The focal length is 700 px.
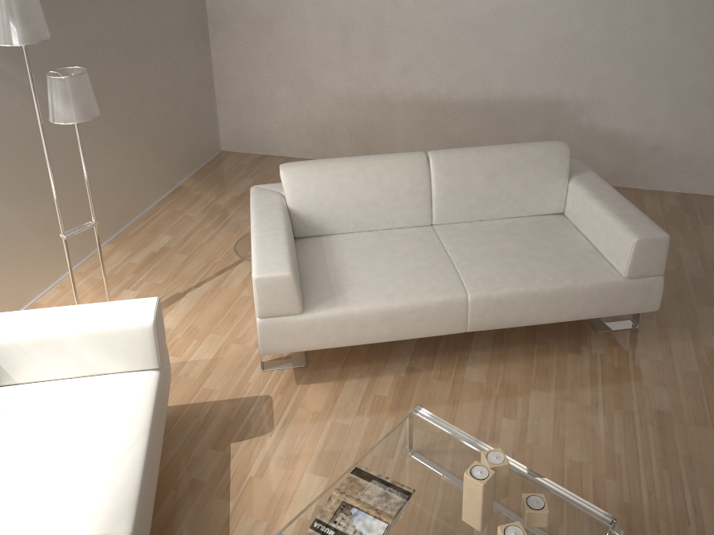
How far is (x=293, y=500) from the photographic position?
2627 mm

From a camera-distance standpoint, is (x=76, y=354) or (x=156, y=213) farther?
(x=156, y=213)

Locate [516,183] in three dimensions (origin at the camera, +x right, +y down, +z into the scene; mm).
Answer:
(793, -419, 3478)

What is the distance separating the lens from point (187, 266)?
4.00 meters

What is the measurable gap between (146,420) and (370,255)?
1262mm

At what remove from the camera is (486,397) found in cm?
304

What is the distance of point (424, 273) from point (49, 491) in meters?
1.65

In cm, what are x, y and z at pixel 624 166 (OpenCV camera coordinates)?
(179, -68, 467)

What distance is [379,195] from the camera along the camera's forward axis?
11.1 ft

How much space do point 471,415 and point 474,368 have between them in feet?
0.95

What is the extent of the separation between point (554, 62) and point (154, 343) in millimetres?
3173

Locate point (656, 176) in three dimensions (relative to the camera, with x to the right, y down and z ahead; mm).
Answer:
(1991, -602, 4650)

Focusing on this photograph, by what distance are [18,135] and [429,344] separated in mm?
2240

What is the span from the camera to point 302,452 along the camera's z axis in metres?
2.81

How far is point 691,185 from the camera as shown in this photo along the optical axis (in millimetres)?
4618

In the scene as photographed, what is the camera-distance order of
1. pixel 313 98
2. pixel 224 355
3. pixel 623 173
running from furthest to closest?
1. pixel 313 98
2. pixel 623 173
3. pixel 224 355

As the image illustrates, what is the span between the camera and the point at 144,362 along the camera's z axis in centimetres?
262

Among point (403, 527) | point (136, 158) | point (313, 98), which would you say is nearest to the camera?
point (403, 527)

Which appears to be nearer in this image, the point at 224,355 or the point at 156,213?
the point at 224,355

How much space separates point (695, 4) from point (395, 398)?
299 centimetres

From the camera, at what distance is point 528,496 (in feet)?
7.29

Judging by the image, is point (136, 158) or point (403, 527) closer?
point (403, 527)

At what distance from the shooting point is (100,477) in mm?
2202
